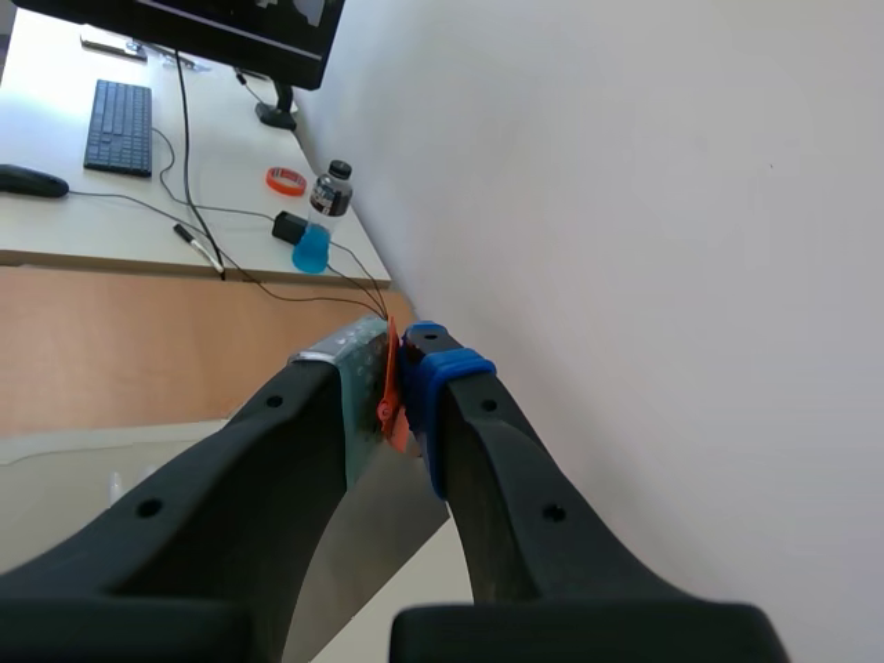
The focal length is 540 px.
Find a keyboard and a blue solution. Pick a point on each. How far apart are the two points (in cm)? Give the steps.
Keyboard: pixel (118, 144), depth ≈ 106.7 cm
Blue solution: pixel (311, 252), depth ≈ 103.4 cm
Difference across the image ≈ 45.6 cm
Depth difference = 106.7 - 103.4 = 3.3 cm
Straight-line distance = sqrt(difference across the image^2 + depth difference^2) = sqrt(45.6^2 + 3.3^2) = 45.7 cm
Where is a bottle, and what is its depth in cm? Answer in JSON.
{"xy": [333, 192], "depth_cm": 94.7}
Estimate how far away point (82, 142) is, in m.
1.042
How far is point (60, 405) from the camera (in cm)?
65.4
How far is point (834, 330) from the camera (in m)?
0.518
